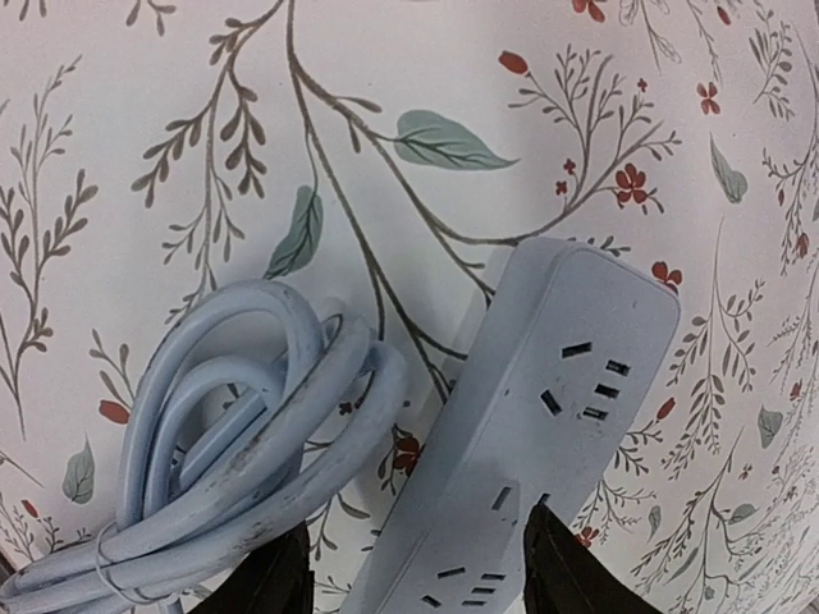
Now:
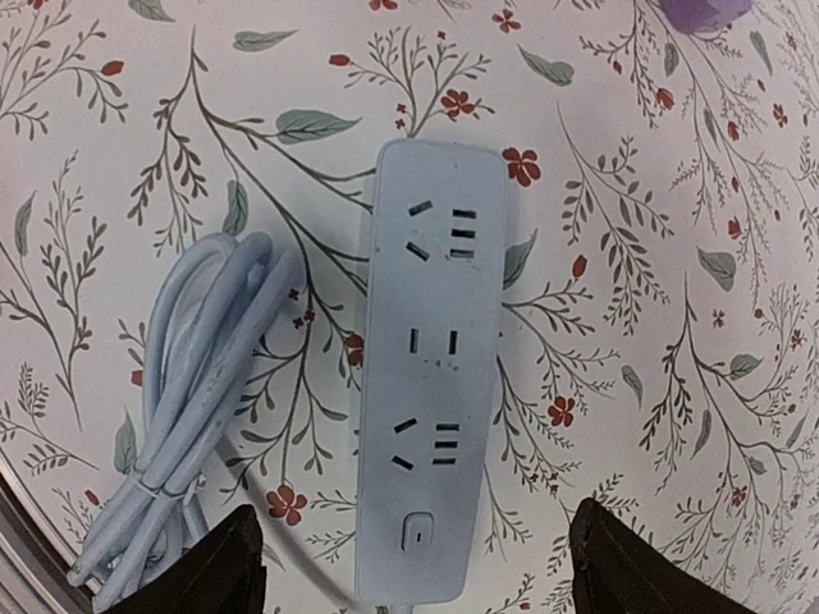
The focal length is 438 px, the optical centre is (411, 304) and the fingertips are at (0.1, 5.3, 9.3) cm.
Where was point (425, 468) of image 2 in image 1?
[452, 607]
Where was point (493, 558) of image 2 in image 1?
out of view
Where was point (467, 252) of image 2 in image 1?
[601, 413]
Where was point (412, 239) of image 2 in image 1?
[551, 388]
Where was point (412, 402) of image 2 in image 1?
[469, 554]
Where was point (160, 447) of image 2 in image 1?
[140, 556]
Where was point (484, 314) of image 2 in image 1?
[583, 480]
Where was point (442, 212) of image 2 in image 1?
[596, 361]
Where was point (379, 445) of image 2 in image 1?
[415, 584]
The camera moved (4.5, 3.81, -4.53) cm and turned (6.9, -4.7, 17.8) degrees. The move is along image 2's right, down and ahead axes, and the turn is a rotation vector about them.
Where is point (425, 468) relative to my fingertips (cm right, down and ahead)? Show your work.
Match in image 1: (452, 607)
Lens distortion: too large to triangulate
Estimated depth ≈ 14.2 cm
Right of the camera ≈ 0.5 cm
Down from the camera ≈ 5.6 cm
Offset = (right, down, depth) - fingertips = (0.5, 5.6, 14.2) - (0.1, 5.3, 9.3) = (0.4, 0.3, 4.9) cm
Between the fingers? no
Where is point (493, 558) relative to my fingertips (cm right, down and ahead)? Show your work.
Match in image 1: out of view, so can't triangulate
Estimated depth ≈ 17.9 cm
Right of the camera ≈ 3.8 cm
Down from the camera ≈ 11.9 cm
Offset = (right, down, depth) - fingertips = (3.8, 11.9, 17.9) - (0.1, 5.3, 9.3) = (3.7, 6.6, 8.6) cm
Between the fingers? no
